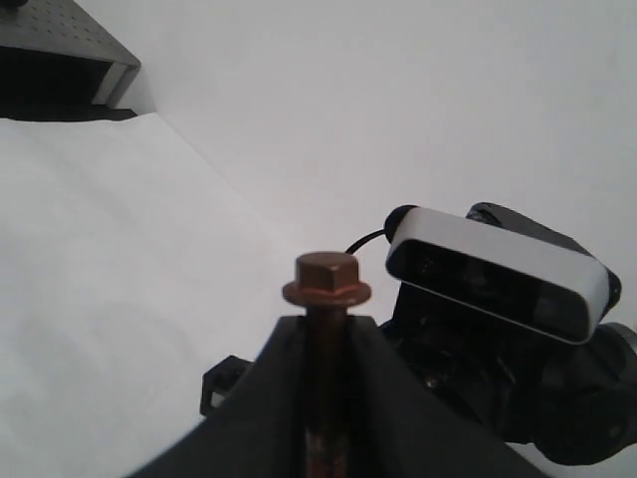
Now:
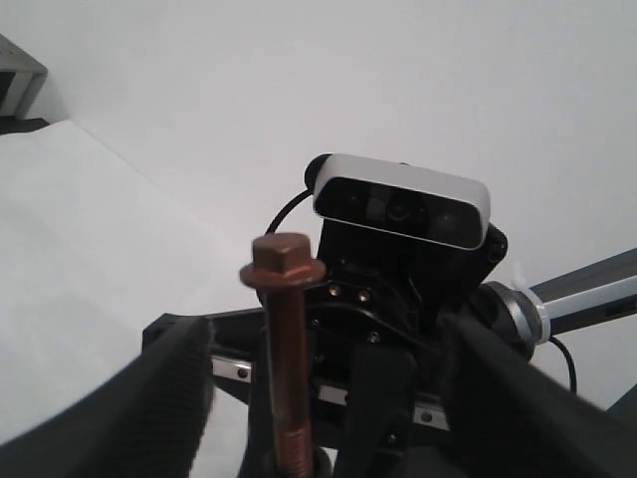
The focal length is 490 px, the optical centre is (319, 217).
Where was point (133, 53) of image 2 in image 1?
[223, 52]
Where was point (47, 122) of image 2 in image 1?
[135, 114]
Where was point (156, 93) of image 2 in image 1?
[240, 92]
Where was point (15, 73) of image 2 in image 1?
[112, 63]
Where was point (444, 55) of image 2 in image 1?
[540, 72]
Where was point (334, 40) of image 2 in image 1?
[424, 50]
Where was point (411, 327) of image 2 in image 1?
moved
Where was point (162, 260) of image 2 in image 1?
[231, 256]
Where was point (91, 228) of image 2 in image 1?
[168, 217]
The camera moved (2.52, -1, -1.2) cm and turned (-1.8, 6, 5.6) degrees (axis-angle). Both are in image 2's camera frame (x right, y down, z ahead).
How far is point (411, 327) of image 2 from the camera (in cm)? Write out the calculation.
In image 1: it moved, so can't triangulate
Depth: about 19.6 cm
